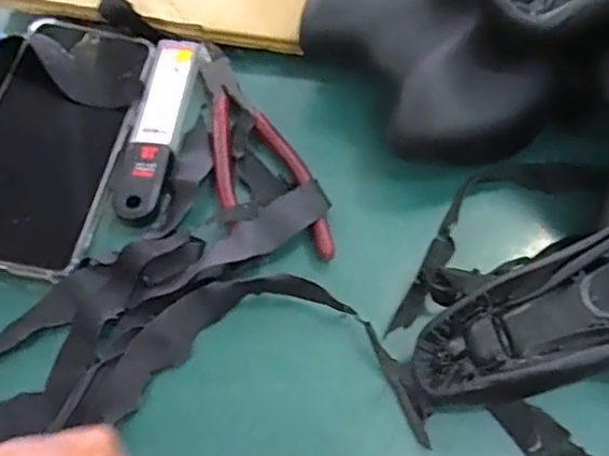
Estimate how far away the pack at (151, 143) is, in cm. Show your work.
Opposite edges: (185, 40), (128, 223)
Real span across the view ≈ 11.4 cm
Apparent span = sqrt((185 - 128)^2 + (223 - 40)^2) = 192 px
Focal length ≈ 630 px
Depth = focal length * real span / apparent span = 630 * 11.4 / 192 = 37.4 cm
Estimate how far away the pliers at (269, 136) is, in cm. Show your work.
Opposite edges: (201, 74), (334, 254)
Real span across the view ≈ 13.2 cm
Apparent span = sqrt((334 - 201)^2 + (254 - 74)^2) = 224 px
Depth = focal length * real span / apparent span = 630 * 13.2 / 224 = 37.1 cm
